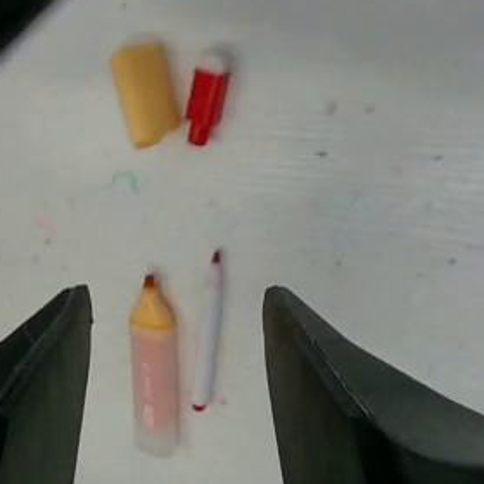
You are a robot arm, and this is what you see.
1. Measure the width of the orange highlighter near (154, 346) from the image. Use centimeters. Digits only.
2.1
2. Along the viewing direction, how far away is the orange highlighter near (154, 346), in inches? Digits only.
12.9
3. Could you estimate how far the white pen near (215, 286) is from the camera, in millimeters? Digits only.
315
